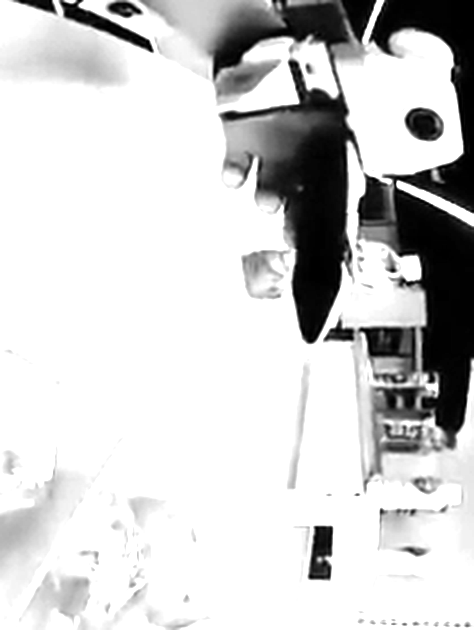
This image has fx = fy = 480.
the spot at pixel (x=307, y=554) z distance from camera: 112.4 cm
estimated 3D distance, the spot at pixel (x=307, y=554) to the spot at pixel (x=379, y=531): 24.7 cm
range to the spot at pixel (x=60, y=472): 17.7 cm
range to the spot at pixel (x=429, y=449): 102.1 cm
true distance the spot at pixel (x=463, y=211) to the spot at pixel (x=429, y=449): 478.3 cm
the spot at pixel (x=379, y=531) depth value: 97.8 cm
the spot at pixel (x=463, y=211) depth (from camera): 498.3 cm
